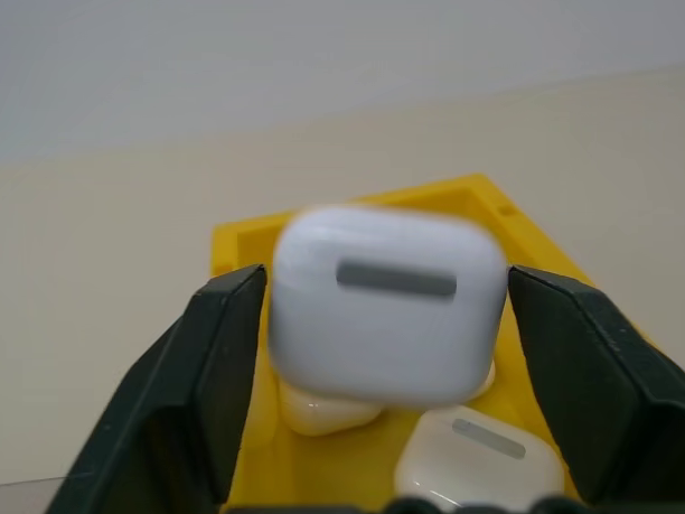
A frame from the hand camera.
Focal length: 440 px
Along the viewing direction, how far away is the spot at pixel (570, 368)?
7.2 centimeters
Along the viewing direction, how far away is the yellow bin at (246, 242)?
17.5 centimeters
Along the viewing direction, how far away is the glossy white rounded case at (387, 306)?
8.9 centimeters
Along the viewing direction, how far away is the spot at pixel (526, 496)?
12.4 centimeters
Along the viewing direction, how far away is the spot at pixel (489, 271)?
8.8 centimeters
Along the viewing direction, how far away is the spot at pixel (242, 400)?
7.7 centimeters
